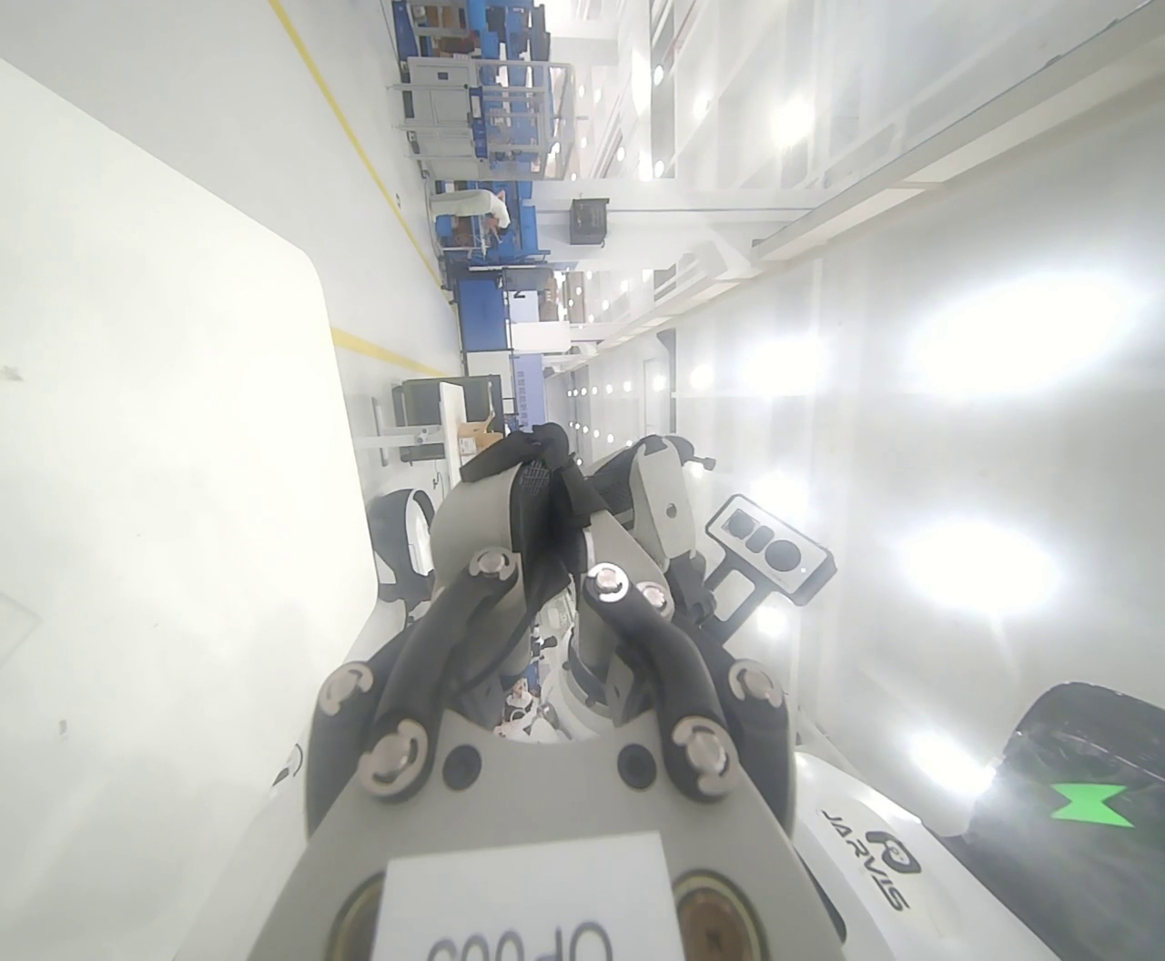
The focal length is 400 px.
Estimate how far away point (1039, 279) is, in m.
3.045
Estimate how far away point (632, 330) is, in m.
7.034
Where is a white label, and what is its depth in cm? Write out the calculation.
Position in the image: (596, 899)
Edge pixels: (383, 896), (672, 896)
Apparent span = 672 - 383 = 289 px
Physical span ≈ 3.5 cm
Distance = focal length · physical span / apparent span = 400 · 3.5 / 289 = 4.8 cm
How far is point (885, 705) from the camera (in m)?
4.163
